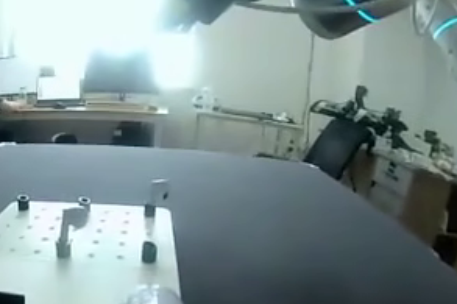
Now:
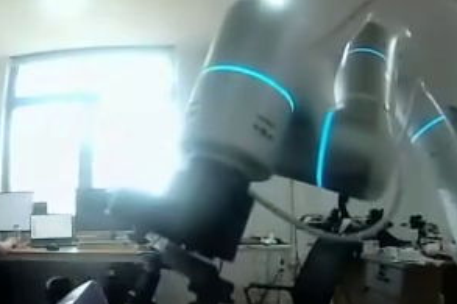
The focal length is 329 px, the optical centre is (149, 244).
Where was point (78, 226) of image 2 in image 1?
[87, 88]
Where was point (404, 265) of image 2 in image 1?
[415, 168]
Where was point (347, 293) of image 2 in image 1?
[353, 183]
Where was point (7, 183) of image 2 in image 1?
[14, 47]
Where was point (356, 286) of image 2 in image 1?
[363, 179]
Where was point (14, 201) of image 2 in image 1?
[21, 65]
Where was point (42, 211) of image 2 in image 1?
[50, 73]
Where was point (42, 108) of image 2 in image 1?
out of view
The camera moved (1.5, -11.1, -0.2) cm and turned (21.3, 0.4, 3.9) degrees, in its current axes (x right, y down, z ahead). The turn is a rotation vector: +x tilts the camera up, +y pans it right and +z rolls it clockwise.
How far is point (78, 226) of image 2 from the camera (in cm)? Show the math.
In image 1: (87, 88)
Lens distortion: too large to triangulate
Depth ≈ 257.5 cm
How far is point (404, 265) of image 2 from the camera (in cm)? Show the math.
In image 1: (415, 168)
Lens distortion: too large to triangulate
Depth ≈ 124.7 cm
